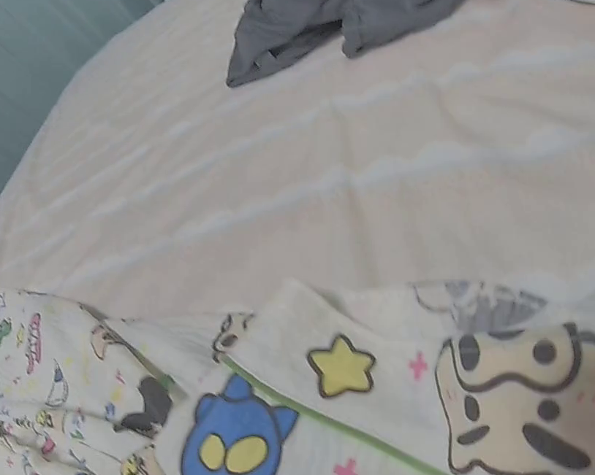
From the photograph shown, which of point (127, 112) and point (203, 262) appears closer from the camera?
point (203, 262)

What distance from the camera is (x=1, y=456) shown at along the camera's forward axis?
0.597 feet

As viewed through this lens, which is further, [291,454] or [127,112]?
[127,112]

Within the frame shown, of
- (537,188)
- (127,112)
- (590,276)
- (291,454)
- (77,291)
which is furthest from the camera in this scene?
(127,112)

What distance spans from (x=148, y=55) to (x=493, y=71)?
66.7cm

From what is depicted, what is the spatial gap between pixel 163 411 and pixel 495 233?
0.170 m

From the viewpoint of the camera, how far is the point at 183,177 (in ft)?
1.030

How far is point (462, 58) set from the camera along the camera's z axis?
0.784 feet

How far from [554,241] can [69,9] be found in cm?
170.0

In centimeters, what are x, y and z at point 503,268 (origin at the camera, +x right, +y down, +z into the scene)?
(8.3, 0.9, 14.6)

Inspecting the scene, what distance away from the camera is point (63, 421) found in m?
0.169

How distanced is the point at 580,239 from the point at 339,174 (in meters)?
0.128

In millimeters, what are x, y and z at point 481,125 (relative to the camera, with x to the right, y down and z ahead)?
(97, -63, 198)

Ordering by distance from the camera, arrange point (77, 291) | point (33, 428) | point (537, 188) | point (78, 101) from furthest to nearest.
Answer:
point (78, 101), point (77, 291), point (33, 428), point (537, 188)

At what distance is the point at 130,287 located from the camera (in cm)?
26.0

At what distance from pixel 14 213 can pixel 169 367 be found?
62.7 cm

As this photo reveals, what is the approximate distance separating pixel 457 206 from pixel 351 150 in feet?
0.259

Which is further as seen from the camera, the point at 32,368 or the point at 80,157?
the point at 80,157

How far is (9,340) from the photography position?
0.301 meters

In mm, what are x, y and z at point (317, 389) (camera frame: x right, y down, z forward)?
(7, 46, 109)

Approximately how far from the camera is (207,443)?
0.362ft

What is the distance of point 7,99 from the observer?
1459mm

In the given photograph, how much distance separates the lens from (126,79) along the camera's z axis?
671mm
